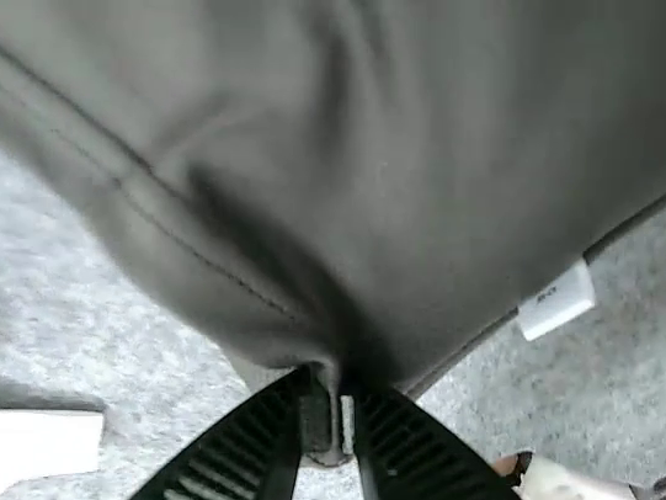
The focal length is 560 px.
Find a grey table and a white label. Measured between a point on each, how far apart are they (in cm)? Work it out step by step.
Grey table: pixel (85, 333), depth ≈ 17.2 cm
White label: pixel (555, 299), depth ≈ 17.8 cm
Offset across the image ≈ 14.7 cm
Depth offset = 17.8 - 17.2 = 0.6 cm
Straight-line distance = √(offset across the image² + depth offset²) = √(14.7² + 0.6²) = 14.7 cm
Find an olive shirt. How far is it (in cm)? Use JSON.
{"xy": [368, 160], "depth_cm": 15.1}
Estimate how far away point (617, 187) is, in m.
0.164
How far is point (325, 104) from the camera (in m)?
0.140
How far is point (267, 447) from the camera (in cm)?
10.0
